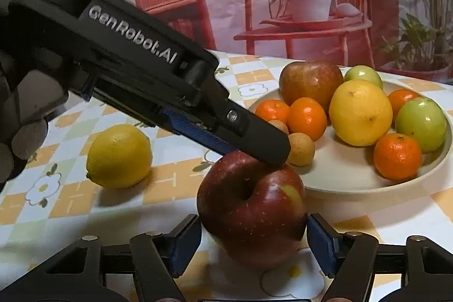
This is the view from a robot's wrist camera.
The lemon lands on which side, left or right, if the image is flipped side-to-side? Right
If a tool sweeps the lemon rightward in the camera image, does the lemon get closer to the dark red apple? Yes
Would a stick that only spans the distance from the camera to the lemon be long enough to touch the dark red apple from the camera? Yes
